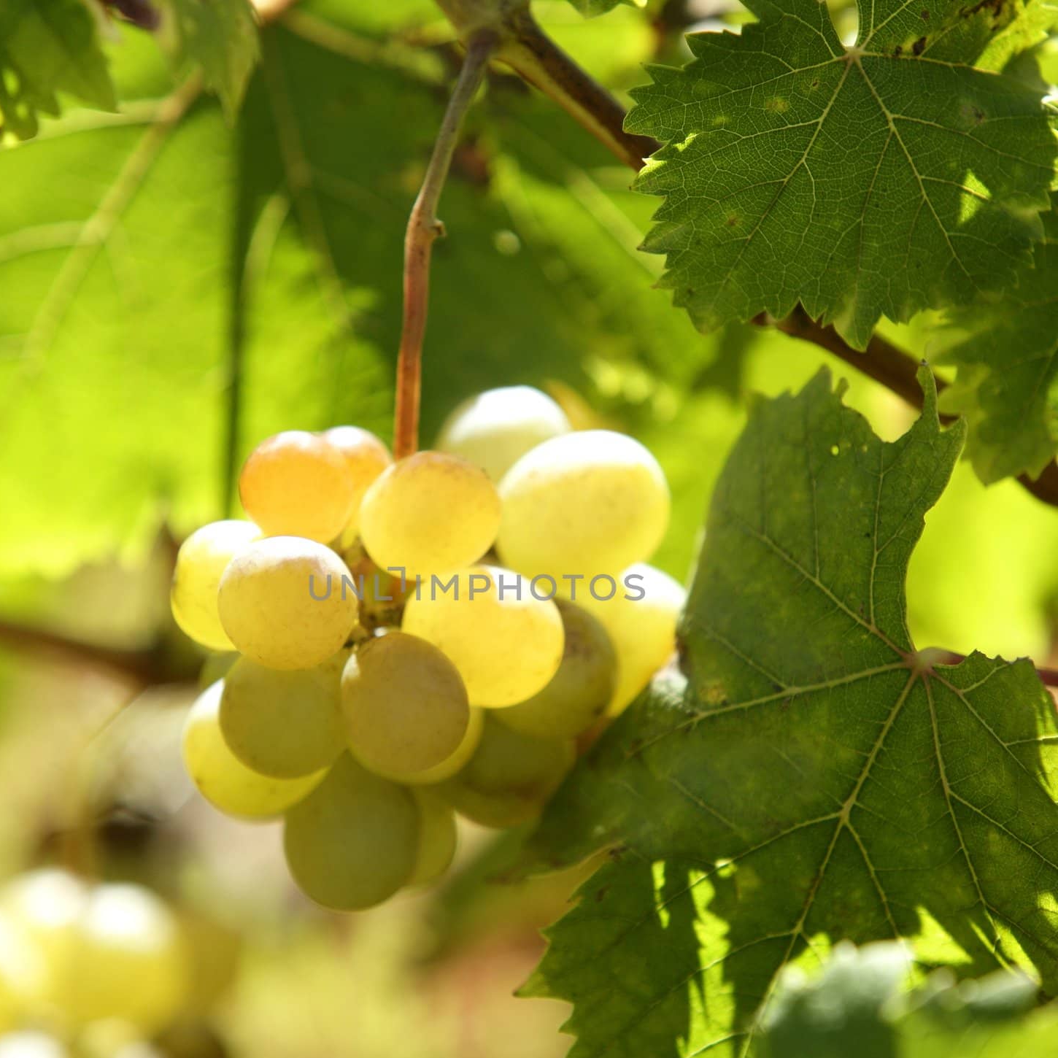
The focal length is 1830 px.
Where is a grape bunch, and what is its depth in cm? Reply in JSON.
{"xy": [421, 632], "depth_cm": 21.5}
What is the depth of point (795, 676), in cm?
21.8
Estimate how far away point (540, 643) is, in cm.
21.2
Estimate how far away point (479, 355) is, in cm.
29.8
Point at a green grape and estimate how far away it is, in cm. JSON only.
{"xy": [582, 506], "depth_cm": 22.4}
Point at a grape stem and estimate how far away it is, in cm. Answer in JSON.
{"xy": [425, 239], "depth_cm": 21.3}
